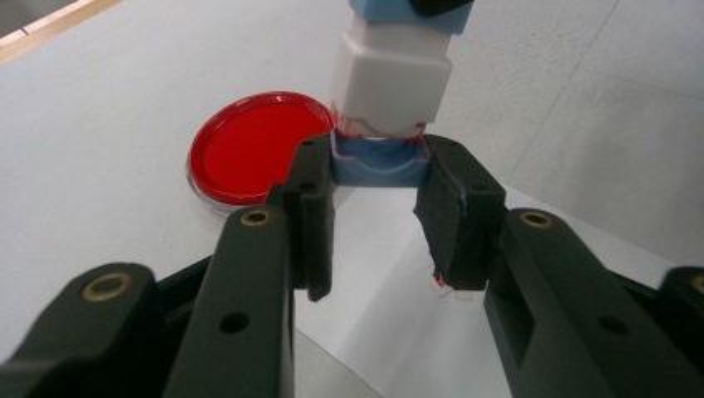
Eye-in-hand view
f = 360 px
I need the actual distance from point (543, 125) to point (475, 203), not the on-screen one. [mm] 147 mm
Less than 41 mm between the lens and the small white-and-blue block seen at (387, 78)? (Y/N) N
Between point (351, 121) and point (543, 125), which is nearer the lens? point (351, 121)
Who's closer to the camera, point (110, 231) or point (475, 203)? point (475, 203)
